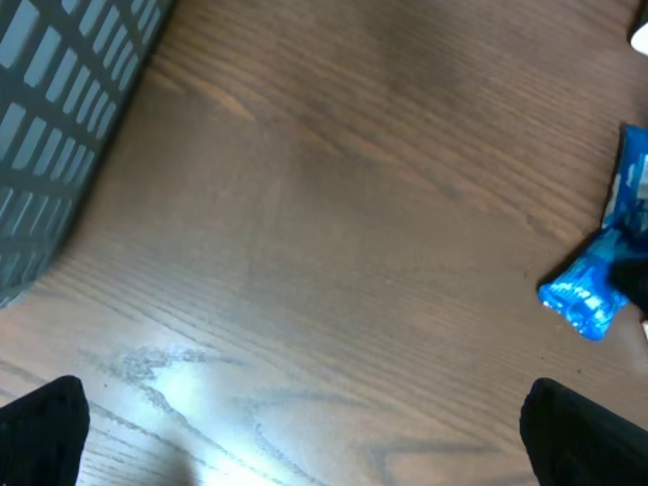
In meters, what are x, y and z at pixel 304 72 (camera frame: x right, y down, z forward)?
(-0.016, -0.138, 0.369)

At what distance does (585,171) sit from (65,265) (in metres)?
0.436

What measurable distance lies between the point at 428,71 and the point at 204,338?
285 mm

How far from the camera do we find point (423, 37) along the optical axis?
38.5 centimetres

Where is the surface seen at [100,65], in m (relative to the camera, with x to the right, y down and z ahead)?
(-0.133, -0.106, 0.264)

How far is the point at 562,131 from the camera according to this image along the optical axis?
40.2 centimetres

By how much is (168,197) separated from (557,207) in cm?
32.5

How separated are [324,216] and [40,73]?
8.66 inches

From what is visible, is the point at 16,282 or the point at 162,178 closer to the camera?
the point at 16,282

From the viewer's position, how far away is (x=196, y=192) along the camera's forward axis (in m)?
0.356

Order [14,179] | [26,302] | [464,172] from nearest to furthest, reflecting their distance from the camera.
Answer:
[14,179] → [26,302] → [464,172]

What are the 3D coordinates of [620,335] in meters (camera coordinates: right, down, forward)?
(0.256, 0.080, 0.406)

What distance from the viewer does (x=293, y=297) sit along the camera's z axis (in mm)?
366

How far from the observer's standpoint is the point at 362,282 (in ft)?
1.228

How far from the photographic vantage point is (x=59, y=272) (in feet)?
1.116

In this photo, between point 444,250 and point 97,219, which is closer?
point 97,219

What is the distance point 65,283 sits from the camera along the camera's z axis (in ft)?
1.118

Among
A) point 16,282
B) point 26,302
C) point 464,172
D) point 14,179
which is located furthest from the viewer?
point 464,172

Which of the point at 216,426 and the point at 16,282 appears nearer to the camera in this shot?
the point at 16,282

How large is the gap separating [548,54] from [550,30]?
0.83 inches

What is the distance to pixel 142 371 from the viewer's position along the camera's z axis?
34.8 cm

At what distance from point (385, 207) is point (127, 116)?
8.55 inches

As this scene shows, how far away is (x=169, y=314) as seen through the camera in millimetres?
352
